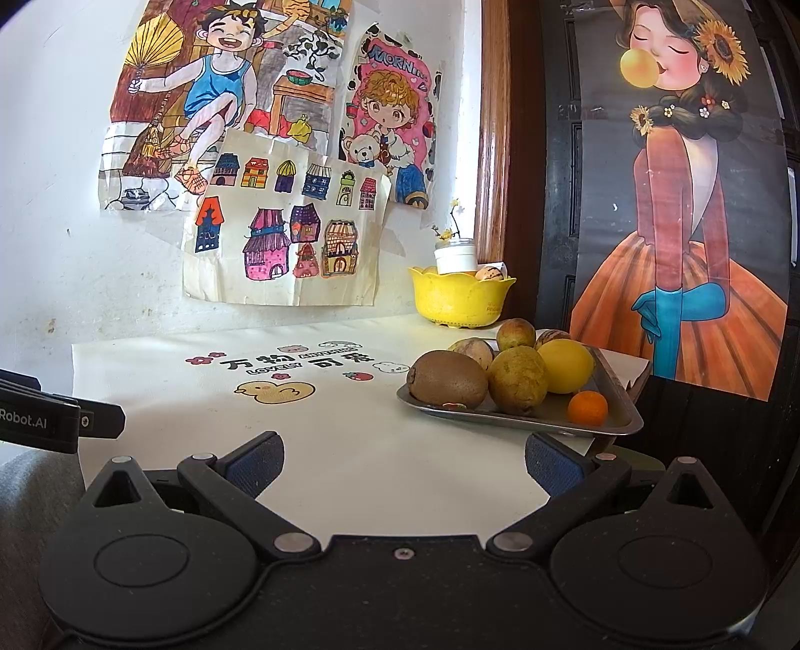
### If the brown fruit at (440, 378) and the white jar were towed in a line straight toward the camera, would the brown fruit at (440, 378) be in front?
Yes

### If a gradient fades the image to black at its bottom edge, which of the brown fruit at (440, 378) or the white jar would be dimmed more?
The brown fruit

